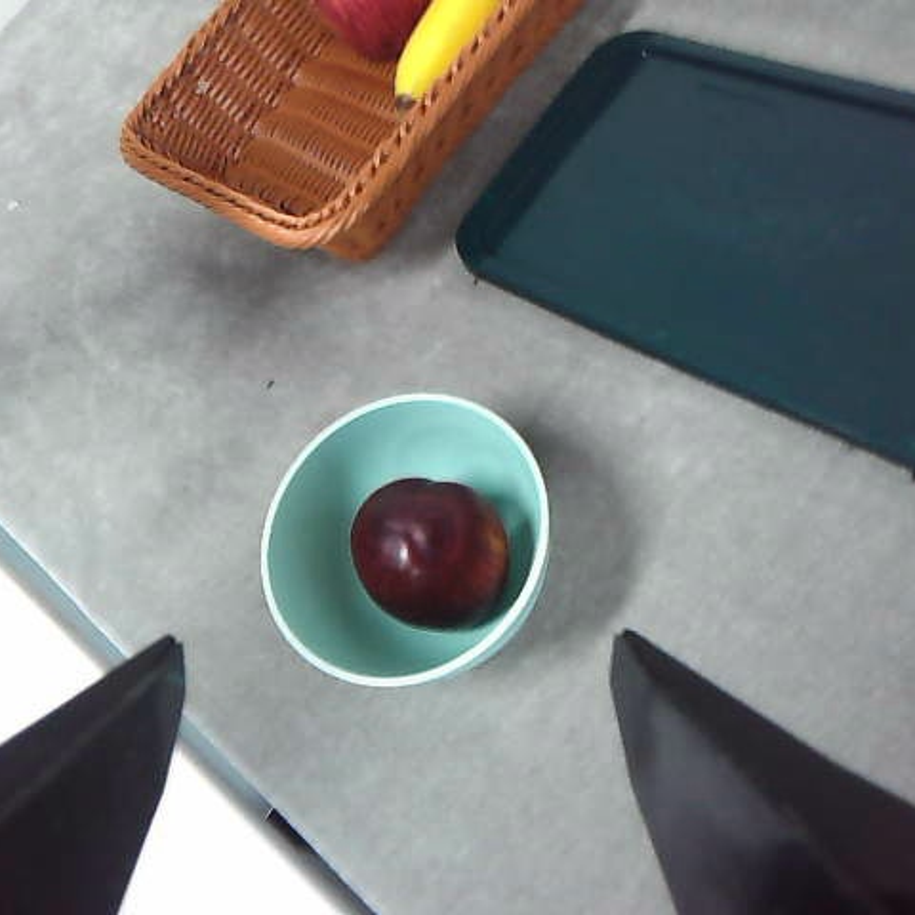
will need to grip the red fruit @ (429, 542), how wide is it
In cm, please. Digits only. 6
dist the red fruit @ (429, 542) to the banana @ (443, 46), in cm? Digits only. 27
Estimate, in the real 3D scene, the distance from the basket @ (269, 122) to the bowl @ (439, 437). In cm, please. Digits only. 28
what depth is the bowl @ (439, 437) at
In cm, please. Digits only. 37
